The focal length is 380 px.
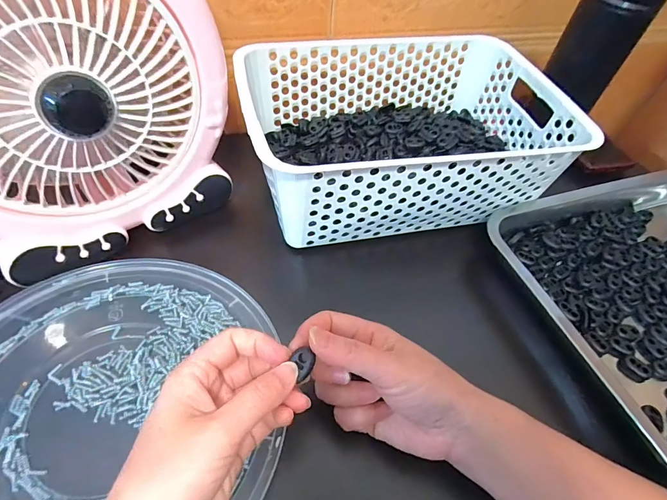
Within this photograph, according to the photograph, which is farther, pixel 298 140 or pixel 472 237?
pixel 298 140

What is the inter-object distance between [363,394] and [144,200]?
0.265 metres

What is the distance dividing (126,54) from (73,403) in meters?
0.252

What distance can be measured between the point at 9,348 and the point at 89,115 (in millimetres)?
185

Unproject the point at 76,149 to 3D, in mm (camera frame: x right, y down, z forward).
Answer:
(-198, -77, 287)

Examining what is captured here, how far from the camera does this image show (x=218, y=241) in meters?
0.452

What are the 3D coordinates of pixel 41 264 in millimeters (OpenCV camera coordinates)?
(-240, 12, 307)

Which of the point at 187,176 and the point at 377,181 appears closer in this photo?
the point at 377,181

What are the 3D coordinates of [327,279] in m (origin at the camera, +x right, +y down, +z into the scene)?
(-0.008, 0.040, 0.493)

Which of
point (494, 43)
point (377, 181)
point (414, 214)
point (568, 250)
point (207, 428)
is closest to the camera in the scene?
point (207, 428)

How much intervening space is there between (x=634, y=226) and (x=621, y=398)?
10.20 inches

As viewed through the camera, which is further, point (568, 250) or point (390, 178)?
point (568, 250)

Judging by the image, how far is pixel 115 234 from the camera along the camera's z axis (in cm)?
33.8

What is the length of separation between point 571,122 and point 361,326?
30.8 cm

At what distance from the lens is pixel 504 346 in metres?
0.381

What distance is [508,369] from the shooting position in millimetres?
378

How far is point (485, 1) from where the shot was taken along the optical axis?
19.99 inches

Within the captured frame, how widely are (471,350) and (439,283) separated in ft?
0.264

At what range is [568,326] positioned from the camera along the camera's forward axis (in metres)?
0.305

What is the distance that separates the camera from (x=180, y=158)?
0.350 metres

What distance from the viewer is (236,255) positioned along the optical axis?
469 millimetres

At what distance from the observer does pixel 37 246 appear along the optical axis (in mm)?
301

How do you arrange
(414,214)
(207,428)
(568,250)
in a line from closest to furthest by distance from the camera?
(207,428) → (414,214) → (568,250)
